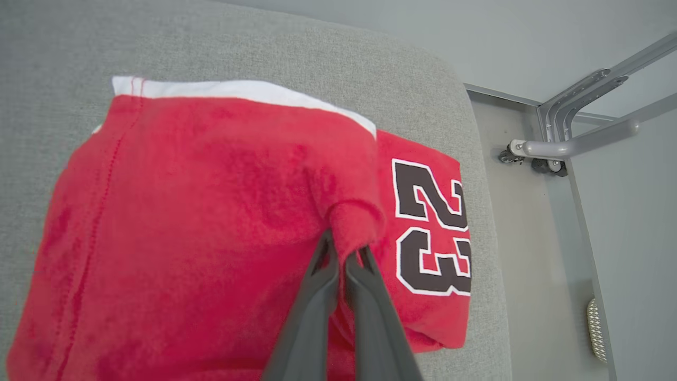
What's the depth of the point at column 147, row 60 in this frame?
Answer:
approximately 18.4 cm
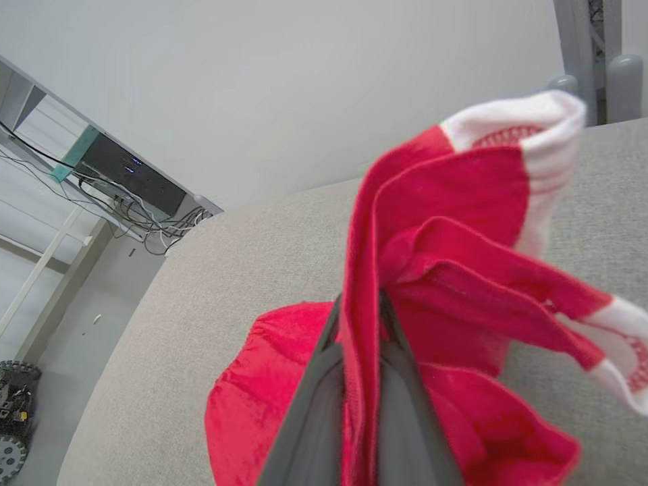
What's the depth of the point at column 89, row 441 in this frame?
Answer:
approximately 44.0 cm
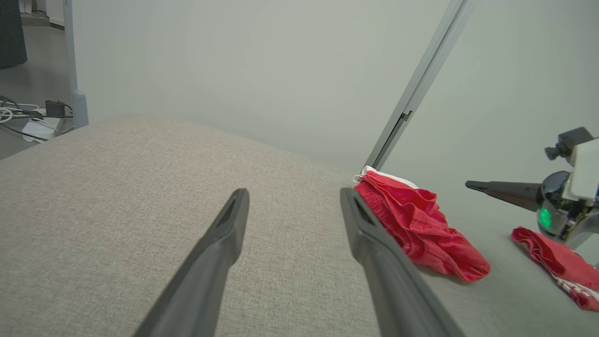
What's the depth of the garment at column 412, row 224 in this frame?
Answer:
approximately 25.9 cm
